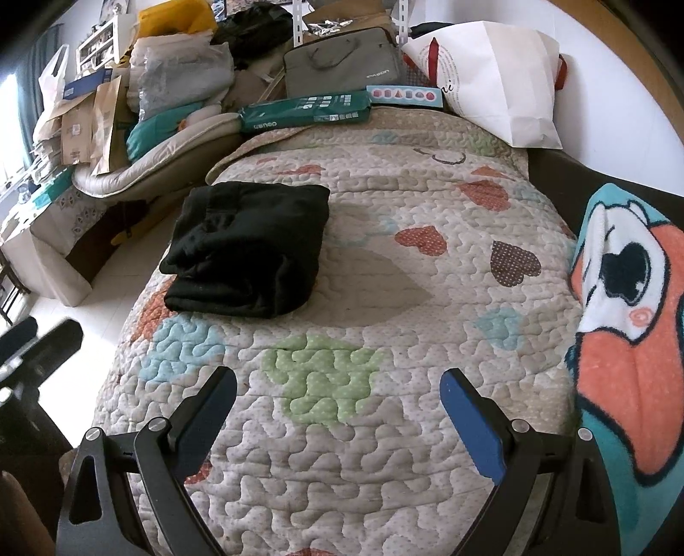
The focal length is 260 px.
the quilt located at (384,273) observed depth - 27.2 cm
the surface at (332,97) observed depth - 53.4 cm
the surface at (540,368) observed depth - 18.1 cm
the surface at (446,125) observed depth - 52.0 cm
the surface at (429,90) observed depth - 50.4 cm
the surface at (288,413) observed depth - 17.3 cm
